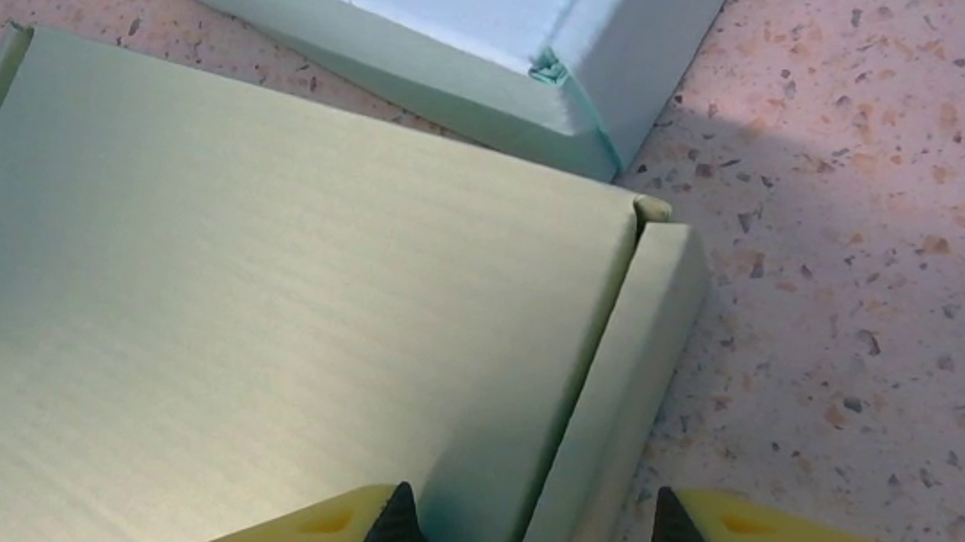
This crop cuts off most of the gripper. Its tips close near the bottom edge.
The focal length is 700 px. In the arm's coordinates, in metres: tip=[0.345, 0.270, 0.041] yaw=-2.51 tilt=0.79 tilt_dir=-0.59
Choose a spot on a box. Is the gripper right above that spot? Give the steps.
Box: pixel (243, 302)
Where the gripper would land: (535, 523)
Offset right in the image ~ -0.047 m
Offset up in the image ~ 0.032 m
Image right, in the arm's axes = (cos(yaw), sin(yaw)) = (cos(-2.51), sin(-2.51)) = (-0.807, -0.590)
Image up, in the arm's axes = (-sin(yaw), cos(yaw)) = (0.590, -0.807)
Move = offset right * image right + offset up * image up = -0.047 * (-0.807, -0.590) + 0.032 * (0.590, -0.807) = (0.057, 0.002) m
Target = tip + move = (0.345, 0.270) + (0.057, 0.002) = (0.402, 0.272) m
Length of the move = sqrt(0.057**2 + 0.002**2) = 0.057 m
Lined up (within 0.02 m)? 0.057 >= 0.02, so no
